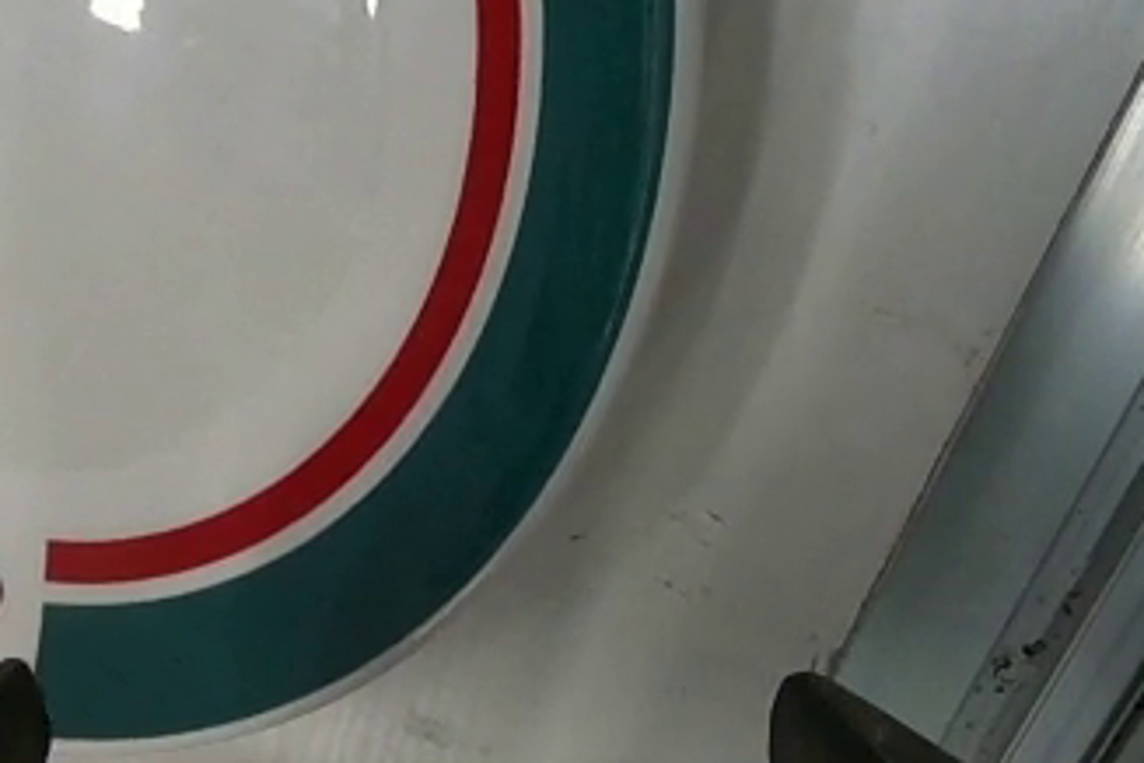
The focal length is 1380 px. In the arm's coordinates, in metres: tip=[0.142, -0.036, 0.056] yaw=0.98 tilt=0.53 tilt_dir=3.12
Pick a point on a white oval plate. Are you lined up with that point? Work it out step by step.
White oval plate: at (15, 173)
Going straight down, the gripper lands at: (470, 606)
Offset right in the picture ≈ -0.072 m
Offset up in the picture ≈ 0.044 m
Picture right, in the arm's axes = (cos(yaw), sin(yaw)) = (cos(0.98), sin(0.98)) = (0.557, 0.830)
Picture up, in the arm's axes = (-sin(yaw), cos(yaw)) = (-0.830, 0.557)
Move = offset right * picture right + offset up * picture up = -0.072 * (0.557, 0.830) + 0.044 * (-0.830, 0.557) = (-0.077, -0.035) m
Goal = tip + move = (0.142, -0.036) + (-0.077, -0.035) = (0.065, -0.071) m
Distance to move = sqrt((-0.077)^2 + (-0.035)^2) = 0.085 m
Lined up (within 0.02 m)? 0.085 >= 0.02, so no
